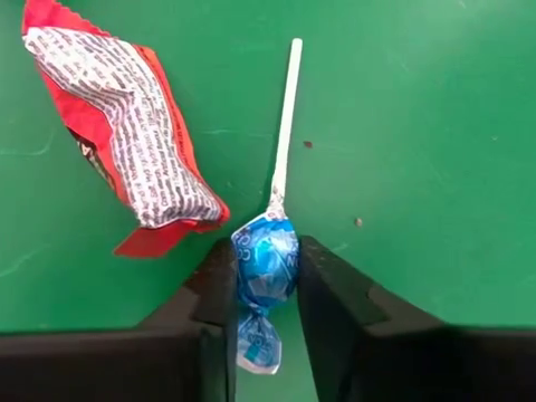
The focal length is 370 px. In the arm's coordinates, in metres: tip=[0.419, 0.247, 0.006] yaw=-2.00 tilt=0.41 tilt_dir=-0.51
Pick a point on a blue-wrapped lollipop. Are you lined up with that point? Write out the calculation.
Blue-wrapped lollipop: pixel (264, 259)
Where the gripper would land: (263, 261)
Offset right in the image ≈ -0.002 m
Offset up in the image ≈ 0.002 m
Image right, in the arm's axes = (cos(yaw), sin(yaw)) = (cos(-2.00), sin(-2.00)) = (-0.416, -0.909)
Image up, in the arm's axes = (-sin(yaw), cos(yaw)) = (0.909, -0.416)
Move = offset right × image right + offset up × image up = -0.002 × (-0.416, -0.909) + 0.002 × (0.909, -0.416) = (0.003, 0.001) m
Target = tip + move = (0.419, 0.247) + (0.003, 0.001) = (0.422, 0.248) m
Length of the move = √(0.003² + 0.001²) = 0.003 m
Lined up (within 0.02 m)? 0.003 < 0.02, so yes
